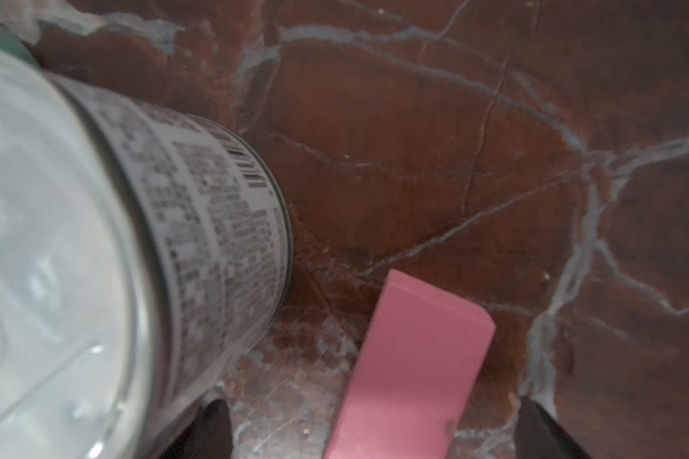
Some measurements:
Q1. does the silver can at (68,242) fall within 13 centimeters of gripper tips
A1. Yes

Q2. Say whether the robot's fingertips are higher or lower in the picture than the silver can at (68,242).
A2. The robot's fingertips are lower in the picture.

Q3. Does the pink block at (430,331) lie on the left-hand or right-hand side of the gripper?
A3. Right.

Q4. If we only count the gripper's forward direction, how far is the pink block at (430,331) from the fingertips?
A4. About 0.9 centimeters, forward only.

